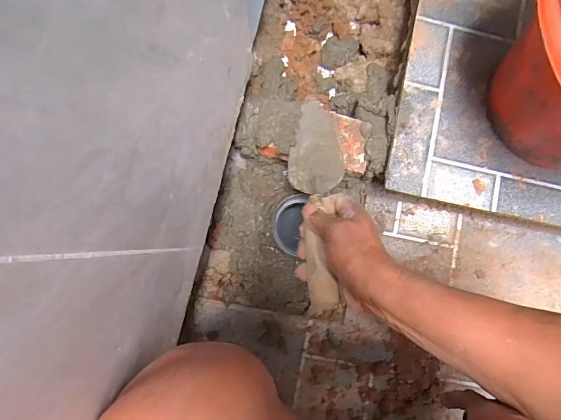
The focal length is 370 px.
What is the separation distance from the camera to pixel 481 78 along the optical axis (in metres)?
0.516

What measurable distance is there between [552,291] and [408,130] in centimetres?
34.7

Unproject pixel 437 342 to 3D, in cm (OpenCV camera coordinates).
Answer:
(13.6, 11.5, 30.9)

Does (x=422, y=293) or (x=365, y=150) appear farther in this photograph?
(x=365, y=150)

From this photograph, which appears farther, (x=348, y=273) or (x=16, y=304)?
(x=348, y=273)

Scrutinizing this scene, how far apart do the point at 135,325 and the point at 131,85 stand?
174 millimetres

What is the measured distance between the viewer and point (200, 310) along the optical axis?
55.2cm

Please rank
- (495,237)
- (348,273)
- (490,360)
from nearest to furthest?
(490,360)
(348,273)
(495,237)

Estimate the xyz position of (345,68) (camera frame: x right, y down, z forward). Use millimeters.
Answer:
(108, -232, 600)

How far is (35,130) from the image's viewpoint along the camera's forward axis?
130mm

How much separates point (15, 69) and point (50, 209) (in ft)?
0.174

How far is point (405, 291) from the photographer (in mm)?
326

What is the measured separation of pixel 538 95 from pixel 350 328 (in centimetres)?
39.0

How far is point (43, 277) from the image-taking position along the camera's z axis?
15.4 cm

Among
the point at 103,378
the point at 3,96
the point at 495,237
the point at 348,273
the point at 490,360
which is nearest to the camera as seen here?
the point at 3,96

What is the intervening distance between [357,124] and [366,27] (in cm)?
22.0

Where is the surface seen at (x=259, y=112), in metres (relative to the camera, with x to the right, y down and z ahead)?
(-0.028, -0.135, 0.522)

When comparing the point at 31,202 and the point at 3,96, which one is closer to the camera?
the point at 3,96

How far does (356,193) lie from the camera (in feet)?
1.904

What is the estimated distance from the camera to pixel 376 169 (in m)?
0.519

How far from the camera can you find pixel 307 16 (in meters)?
0.620

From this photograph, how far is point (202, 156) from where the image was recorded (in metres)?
0.353
